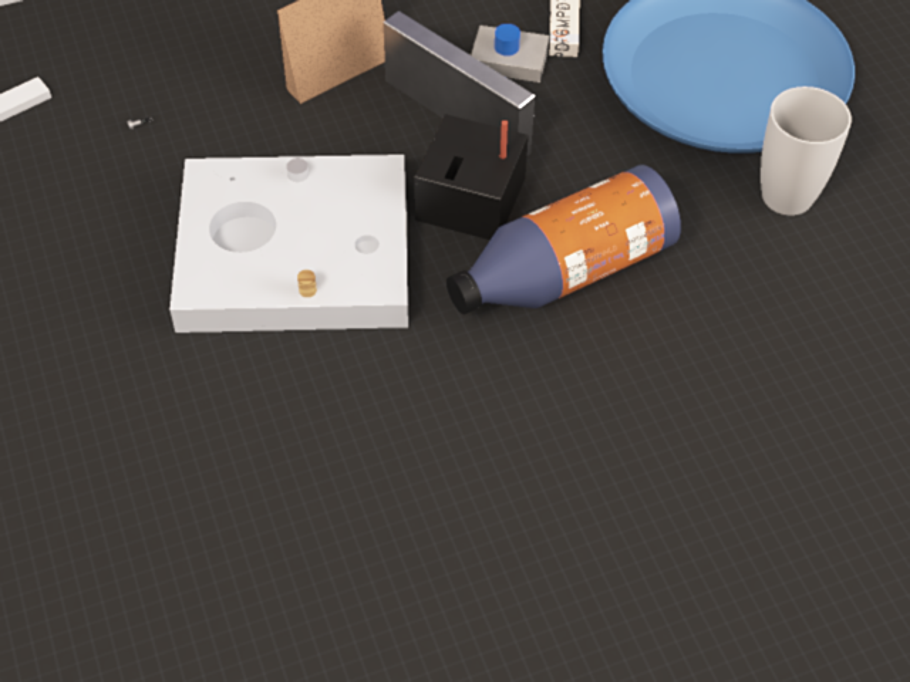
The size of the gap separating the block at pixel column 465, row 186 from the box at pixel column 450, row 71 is 1 centimetre.
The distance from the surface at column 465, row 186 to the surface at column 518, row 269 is 9 centimetres.
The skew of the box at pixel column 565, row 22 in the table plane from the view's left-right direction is 87 degrees.
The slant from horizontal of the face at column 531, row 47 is 0 degrees.
